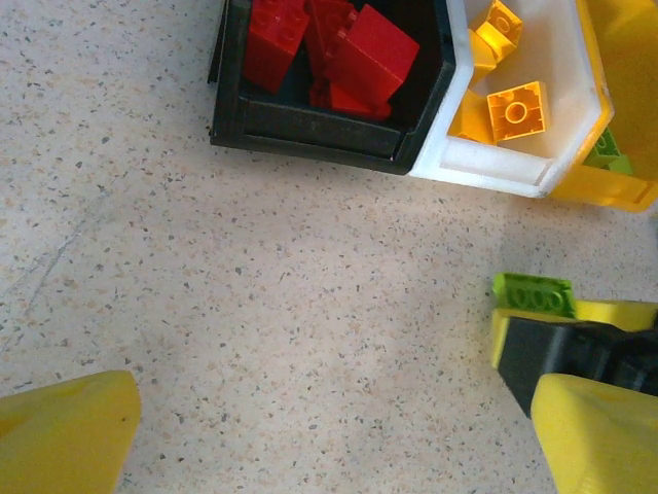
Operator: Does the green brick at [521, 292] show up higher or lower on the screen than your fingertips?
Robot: Higher.
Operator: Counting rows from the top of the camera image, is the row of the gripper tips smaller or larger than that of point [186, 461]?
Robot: Smaller.
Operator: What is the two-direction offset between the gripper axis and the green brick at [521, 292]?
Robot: Right 129 mm and down 81 mm.
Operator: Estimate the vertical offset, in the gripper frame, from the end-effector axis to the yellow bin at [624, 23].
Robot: Up 89 mm.
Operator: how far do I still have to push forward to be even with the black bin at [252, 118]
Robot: 141 mm.
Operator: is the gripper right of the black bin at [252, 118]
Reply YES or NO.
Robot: YES.
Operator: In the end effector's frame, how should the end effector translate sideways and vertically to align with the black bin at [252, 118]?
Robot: Left 43 mm and up 38 mm.
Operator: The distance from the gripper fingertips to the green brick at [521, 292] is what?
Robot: 226 mm.
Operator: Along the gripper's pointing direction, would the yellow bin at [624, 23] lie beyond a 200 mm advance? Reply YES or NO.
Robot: YES.
